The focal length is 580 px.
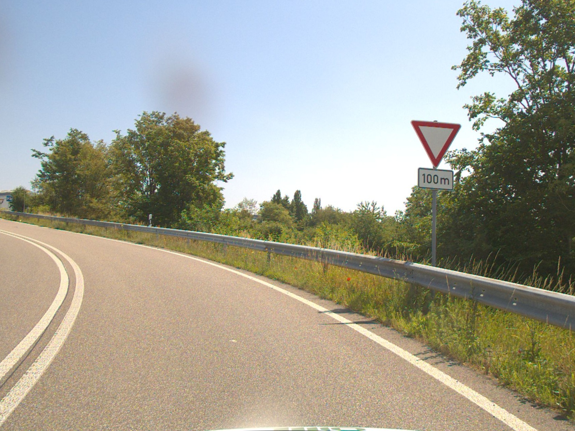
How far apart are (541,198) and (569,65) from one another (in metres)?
3.13

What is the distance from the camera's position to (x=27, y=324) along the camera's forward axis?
26.1ft

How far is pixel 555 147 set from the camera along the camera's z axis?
11.0 m

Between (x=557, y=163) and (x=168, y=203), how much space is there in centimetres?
2903

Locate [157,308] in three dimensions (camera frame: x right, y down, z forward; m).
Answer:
(-2.09, 1.43, 9.34)

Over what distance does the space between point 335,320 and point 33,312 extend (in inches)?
182

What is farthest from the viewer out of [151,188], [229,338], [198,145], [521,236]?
[151,188]

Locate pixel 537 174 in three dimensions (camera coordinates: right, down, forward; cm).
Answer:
(557, -87, 1294)

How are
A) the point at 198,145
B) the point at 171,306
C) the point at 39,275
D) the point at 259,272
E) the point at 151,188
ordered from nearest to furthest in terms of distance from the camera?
the point at 171,306 → the point at 39,275 → the point at 259,272 → the point at 198,145 → the point at 151,188

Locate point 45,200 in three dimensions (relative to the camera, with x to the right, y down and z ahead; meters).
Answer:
(-29.24, -1.67, 70.24)

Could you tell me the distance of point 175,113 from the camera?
43.3 meters

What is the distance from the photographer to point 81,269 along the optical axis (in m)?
15.0

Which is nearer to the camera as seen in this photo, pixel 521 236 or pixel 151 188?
pixel 521 236

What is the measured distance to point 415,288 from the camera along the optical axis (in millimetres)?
8694

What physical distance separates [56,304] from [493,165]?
8.73 meters

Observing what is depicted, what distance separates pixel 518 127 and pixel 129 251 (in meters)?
15.5

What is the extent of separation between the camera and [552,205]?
10679 mm

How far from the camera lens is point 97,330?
7649 millimetres

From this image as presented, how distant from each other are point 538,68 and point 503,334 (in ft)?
24.2

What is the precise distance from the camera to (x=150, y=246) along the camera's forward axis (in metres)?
24.7

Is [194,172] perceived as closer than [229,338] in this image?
No

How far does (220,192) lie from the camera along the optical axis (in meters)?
36.0

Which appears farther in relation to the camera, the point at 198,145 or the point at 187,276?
the point at 198,145
